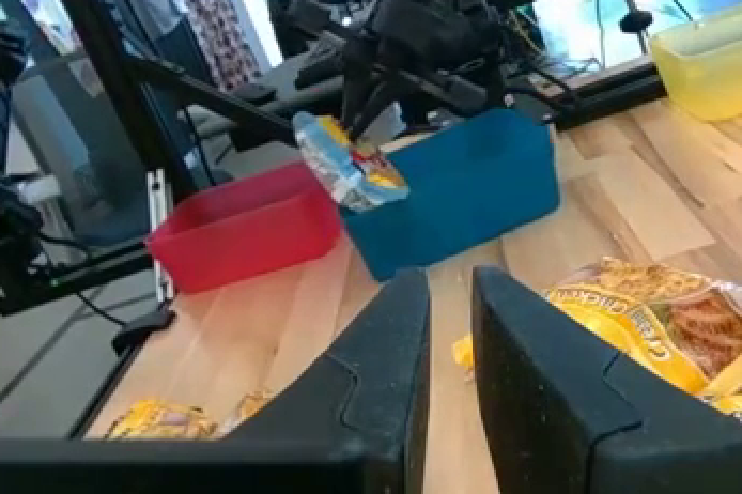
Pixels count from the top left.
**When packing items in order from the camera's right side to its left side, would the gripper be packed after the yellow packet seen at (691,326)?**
yes

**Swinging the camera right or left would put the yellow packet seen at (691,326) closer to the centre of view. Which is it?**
right

